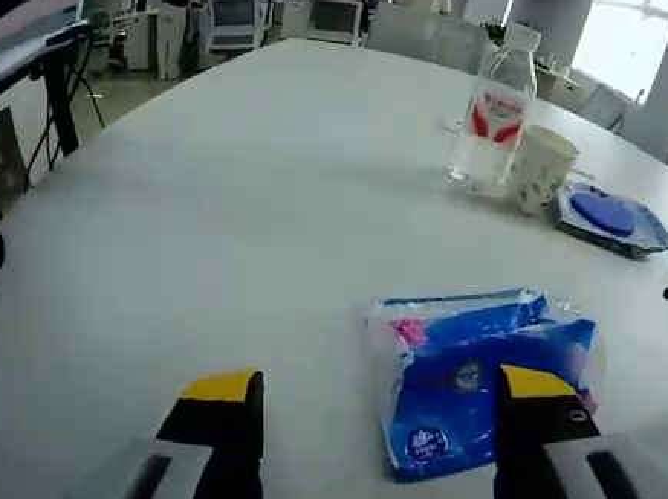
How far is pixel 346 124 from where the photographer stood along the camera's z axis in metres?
0.39

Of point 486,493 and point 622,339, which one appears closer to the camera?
point 486,493

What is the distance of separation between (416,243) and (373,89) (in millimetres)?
398

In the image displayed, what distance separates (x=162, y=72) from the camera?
273.2 cm

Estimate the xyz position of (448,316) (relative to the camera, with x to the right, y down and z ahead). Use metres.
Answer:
(0.069, 0.042, 0.186)

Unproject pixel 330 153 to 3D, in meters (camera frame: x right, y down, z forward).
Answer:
(-0.005, -0.100, 0.328)

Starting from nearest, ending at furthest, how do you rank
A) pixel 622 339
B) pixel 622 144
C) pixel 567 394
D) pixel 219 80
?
pixel 567 394
pixel 622 339
pixel 219 80
pixel 622 144

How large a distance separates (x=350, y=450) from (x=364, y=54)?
3.048 feet

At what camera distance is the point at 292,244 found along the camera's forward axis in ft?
0.74

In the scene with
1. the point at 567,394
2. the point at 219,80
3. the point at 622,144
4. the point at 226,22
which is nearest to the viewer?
the point at 567,394

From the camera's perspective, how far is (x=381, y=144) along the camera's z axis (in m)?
0.36

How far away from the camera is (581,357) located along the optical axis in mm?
142

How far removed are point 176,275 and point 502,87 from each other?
291 mm

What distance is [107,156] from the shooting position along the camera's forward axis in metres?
0.29

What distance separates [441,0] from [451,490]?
9.660 ft

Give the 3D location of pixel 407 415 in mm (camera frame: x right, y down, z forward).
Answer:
(32, 79, 135)

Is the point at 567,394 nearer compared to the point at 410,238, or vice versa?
the point at 567,394

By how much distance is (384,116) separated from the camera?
0.43m

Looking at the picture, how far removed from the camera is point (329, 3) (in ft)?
6.16

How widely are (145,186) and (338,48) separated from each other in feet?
2.62

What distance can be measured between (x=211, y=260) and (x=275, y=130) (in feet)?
0.67

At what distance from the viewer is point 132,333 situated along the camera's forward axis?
160 mm

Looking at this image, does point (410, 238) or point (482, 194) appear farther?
point (482, 194)
